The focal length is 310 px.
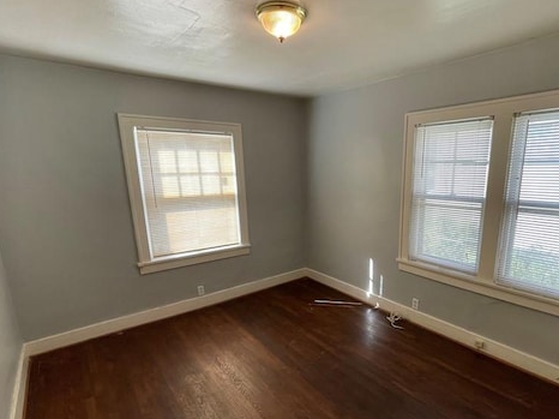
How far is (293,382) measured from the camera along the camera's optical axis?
2.26 metres

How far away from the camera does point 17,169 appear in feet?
9.18

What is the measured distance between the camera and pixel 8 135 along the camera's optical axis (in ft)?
9.04

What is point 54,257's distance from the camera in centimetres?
296

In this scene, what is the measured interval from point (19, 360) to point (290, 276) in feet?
9.30

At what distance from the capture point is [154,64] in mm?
2868

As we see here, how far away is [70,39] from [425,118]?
2723 mm

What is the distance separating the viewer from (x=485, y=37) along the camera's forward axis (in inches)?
80.0

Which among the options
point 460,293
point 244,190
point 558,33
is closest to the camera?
point 558,33

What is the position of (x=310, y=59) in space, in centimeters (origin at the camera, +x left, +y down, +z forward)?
(-27, -119, 259)

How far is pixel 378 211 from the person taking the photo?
329 centimetres

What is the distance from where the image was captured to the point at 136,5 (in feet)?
6.01

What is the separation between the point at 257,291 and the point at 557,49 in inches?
146

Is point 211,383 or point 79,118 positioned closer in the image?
point 211,383

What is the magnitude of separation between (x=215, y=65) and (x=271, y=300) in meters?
2.57

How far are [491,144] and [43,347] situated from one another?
4.19 m

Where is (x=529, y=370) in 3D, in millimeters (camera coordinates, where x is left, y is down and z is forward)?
(-1967, 1265, 2064)

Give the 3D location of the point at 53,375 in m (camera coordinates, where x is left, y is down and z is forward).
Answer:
(1.79, 1.35, 2.62)

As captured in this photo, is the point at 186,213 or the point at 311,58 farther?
the point at 186,213

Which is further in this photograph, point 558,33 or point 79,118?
point 79,118

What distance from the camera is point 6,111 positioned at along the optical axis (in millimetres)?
2739

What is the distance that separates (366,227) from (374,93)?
143cm

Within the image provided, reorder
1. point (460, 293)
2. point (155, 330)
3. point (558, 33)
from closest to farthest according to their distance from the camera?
point (558, 33) < point (460, 293) < point (155, 330)
